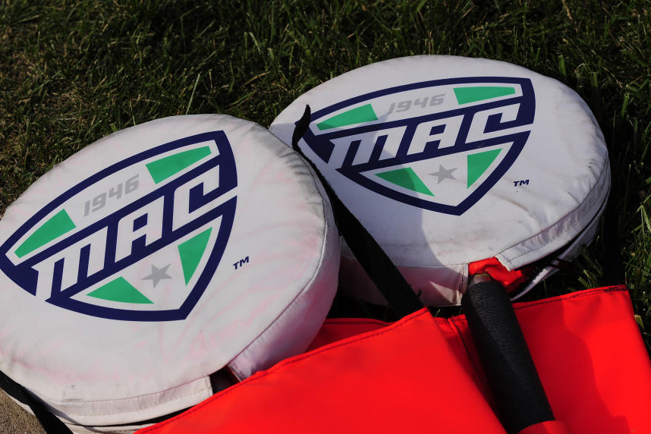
Input: I need the width of the black foam grip.
A: 5.9 centimeters
B: 2.6 centimeters
C: 1.7 centimeters
D: 3.9 centimeters
Output: D
Input: Could you estimate how far the black foam grip is from the camera?
A: 82.7 centimeters
B: 40.9 centimeters
Output: A
